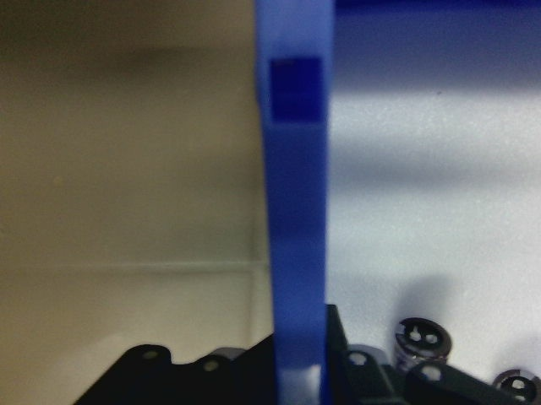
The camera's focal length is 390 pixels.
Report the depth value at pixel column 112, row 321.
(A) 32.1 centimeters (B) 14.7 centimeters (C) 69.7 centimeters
(A)
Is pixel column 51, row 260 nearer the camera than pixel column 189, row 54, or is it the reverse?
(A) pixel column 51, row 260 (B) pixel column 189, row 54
(B)
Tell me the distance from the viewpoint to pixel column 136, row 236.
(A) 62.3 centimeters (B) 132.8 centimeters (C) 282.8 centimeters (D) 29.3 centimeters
(D)
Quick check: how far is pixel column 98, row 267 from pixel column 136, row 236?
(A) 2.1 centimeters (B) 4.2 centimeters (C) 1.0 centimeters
(B)
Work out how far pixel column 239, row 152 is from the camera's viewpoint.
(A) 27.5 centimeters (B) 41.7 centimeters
(A)
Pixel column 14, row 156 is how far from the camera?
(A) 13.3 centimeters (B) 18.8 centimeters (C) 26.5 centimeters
(C)
